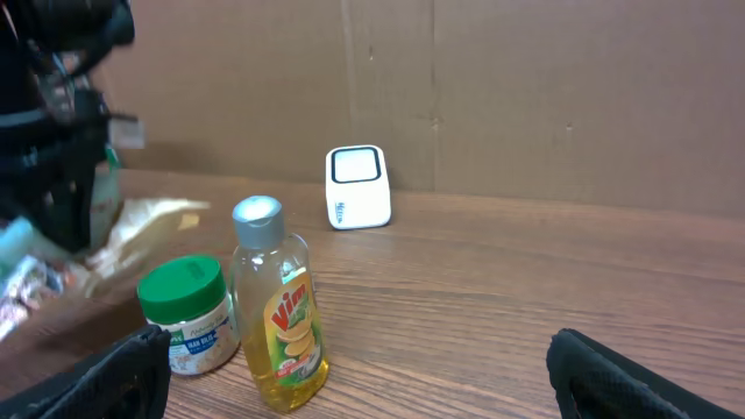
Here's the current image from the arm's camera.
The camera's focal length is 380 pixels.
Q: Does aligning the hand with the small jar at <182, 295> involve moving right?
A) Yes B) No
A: B)
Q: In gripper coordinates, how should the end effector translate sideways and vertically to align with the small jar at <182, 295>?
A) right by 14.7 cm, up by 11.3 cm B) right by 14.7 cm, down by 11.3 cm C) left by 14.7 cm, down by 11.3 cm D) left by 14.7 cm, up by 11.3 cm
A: C)
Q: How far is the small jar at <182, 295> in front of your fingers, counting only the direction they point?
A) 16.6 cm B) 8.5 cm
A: A)
